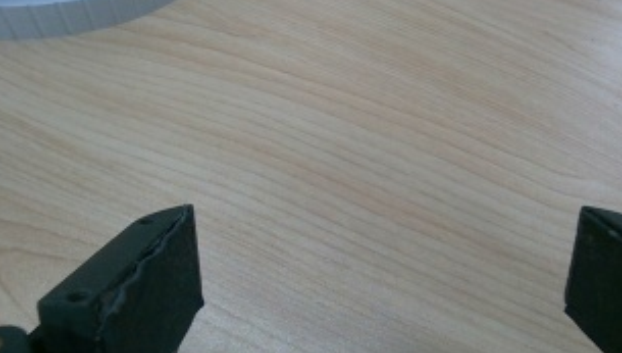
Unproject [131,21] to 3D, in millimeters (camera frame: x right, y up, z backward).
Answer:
(-81, 70, -210)

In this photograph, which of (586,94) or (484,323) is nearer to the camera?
(484,323)

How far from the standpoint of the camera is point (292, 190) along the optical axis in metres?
0.159

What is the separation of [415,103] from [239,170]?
0.267 feet

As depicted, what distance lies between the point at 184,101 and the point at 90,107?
3.4cm

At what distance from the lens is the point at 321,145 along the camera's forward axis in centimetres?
17.2

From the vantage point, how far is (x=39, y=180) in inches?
6.08

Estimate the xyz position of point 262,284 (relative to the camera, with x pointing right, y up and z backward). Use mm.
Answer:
(-15, -33, -136)

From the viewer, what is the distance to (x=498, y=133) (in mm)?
183

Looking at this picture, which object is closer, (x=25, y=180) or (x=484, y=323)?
(x=484, y=323)

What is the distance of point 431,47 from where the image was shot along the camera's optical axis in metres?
0.215

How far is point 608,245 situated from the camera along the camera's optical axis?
0.250 ft

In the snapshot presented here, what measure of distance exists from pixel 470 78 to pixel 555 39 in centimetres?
6.7

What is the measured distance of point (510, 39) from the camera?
0.224 meters

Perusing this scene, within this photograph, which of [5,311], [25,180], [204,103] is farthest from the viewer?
[204,103]

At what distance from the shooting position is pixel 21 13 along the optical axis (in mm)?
189

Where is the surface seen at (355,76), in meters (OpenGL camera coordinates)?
(0.020, 0.044, -0.198)

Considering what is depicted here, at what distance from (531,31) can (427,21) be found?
5.7 centimetres

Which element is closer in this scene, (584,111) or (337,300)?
(337,300)

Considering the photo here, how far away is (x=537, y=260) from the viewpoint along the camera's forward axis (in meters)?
0.147

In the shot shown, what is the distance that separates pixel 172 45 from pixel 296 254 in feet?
0.378

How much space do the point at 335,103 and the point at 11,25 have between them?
0.136 metres

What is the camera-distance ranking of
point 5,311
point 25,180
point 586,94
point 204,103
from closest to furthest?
point 5,311 < point 25,180 < point 204,103 < point 586,94
